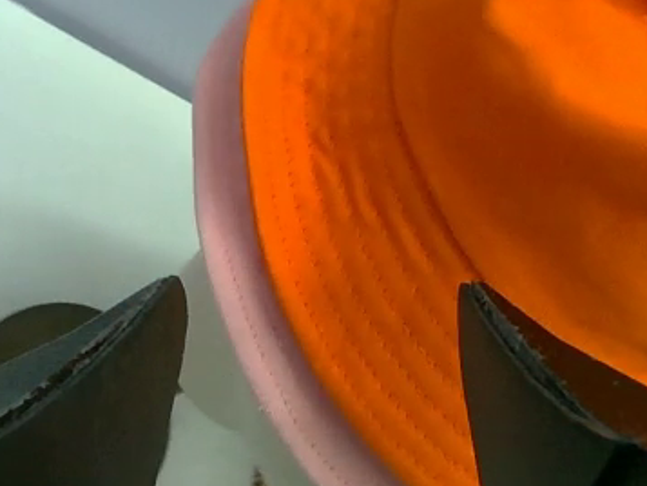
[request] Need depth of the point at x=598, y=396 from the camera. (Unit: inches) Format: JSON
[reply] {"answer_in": 3.4}
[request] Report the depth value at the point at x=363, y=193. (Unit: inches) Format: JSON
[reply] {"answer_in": 8.0}
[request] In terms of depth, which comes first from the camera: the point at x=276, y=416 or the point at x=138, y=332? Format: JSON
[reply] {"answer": "point at x=138, y=332"}
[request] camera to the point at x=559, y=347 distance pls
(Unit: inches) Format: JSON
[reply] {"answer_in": 4.1}
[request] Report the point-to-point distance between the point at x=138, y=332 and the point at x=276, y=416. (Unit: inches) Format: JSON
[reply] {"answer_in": 3.7}
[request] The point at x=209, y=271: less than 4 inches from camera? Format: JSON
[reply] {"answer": false}
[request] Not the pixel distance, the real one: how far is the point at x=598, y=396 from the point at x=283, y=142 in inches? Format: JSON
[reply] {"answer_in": 5.5}
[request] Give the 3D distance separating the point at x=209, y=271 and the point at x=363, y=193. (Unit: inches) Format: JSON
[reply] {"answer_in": 1.9}
